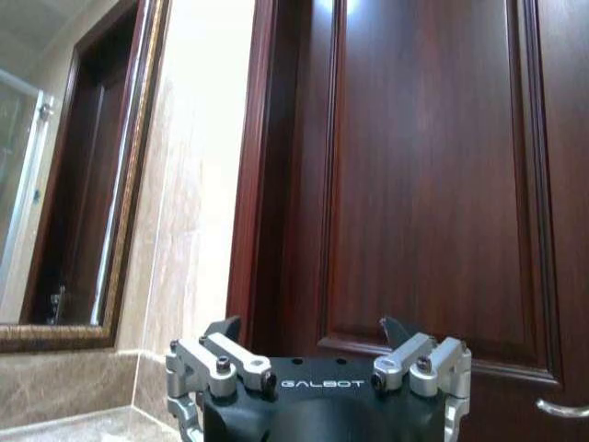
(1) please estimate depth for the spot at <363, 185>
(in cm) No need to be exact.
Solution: The spot at <363, 185> sits about 69cm away.
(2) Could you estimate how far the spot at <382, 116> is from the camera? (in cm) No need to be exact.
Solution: The camera is 70cm from the spot at <382, 116>.
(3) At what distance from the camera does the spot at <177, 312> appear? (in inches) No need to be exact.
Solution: 33in, roughly.
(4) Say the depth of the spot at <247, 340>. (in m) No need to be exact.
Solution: Roughly 0.66m from the viewpoint.
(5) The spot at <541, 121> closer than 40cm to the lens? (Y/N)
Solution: N
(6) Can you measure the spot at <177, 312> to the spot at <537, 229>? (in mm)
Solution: Looks like 827mm.
